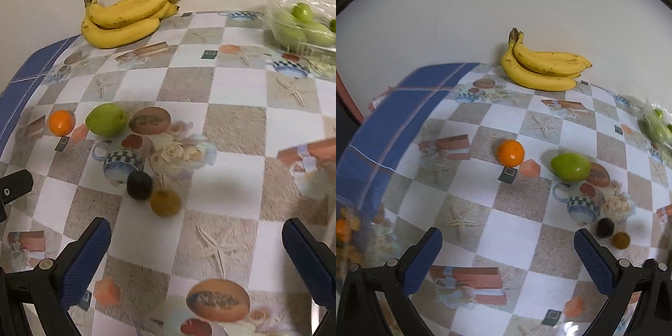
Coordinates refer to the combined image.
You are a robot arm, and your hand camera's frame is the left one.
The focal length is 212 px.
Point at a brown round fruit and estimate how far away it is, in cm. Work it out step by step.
Pixel: (165, 203)
Opposite edges: (149, 203), (181, 203)
Apparent span = 181 − 149 = 32 px
Physical span ≈ 2.8 cm
Distance from the camera = focal length × physical span ÷ apparent span = 212 × 2.8 ÷ 32 = 18.5 cm
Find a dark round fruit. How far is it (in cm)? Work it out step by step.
Pixel: (140, 185)
Opposite edges: (139, 200), (141, 170)
Apparent span = √((141 − 139)² + (200 − 170)²) = 30 px
Physical span ≈ 2.8 cm
Distance from the camera = focal length × physical span ÷ apparent span = 212 × 2.8 ÷ 30 = 19.8 cm
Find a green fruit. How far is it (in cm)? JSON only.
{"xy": [105, 118], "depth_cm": 22.0}
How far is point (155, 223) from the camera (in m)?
0.19
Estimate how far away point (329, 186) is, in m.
0.17
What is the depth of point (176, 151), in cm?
22.0
